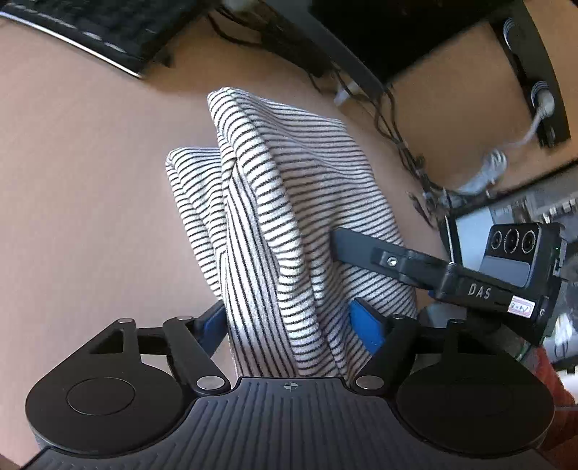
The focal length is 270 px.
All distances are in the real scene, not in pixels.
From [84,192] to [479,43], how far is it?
19.48 inches

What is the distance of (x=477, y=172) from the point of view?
1.397 feet

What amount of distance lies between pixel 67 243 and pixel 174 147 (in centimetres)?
10.0

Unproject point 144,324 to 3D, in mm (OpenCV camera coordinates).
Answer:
(-82, 51, 129)

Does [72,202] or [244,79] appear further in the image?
[244,79]

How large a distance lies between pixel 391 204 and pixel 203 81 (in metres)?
0.28

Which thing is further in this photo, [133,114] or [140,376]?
[133,114]

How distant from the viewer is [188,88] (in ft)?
0.64

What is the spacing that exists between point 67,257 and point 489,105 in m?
0.55

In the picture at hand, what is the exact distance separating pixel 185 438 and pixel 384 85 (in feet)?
0.82

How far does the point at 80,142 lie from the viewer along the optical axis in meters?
0.13

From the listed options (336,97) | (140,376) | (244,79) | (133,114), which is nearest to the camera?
(140,376)

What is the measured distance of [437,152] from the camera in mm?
422

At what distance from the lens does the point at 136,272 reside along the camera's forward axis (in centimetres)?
13.5

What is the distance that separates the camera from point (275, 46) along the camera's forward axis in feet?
0.98

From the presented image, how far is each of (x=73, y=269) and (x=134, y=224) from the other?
1.85 inches

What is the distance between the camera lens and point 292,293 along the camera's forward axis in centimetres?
12.5

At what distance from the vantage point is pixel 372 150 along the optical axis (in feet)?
1.22

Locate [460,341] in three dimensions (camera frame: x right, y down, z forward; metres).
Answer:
(0.058, 0.037, 0.073)

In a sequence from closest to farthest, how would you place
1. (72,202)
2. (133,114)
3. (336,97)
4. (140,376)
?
(140,376), (72,202), (133,114), (336,97)

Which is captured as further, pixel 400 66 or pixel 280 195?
pixel 400 66

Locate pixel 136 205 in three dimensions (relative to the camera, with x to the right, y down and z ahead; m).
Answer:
(-0.094, -0.017, 0.144)

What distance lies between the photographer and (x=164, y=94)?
0.579 feet
